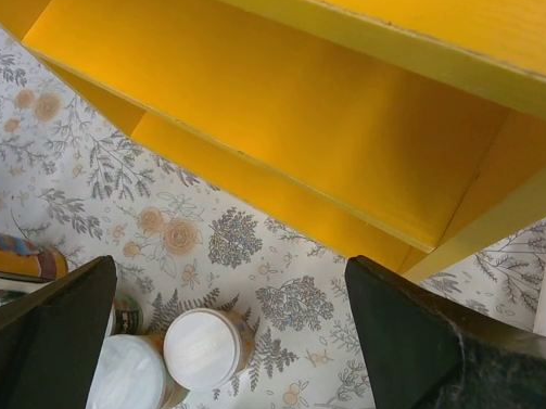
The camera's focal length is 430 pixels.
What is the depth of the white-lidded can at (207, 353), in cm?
34.0
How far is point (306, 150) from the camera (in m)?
0.245
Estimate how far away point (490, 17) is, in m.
0.082
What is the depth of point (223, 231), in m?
0.449
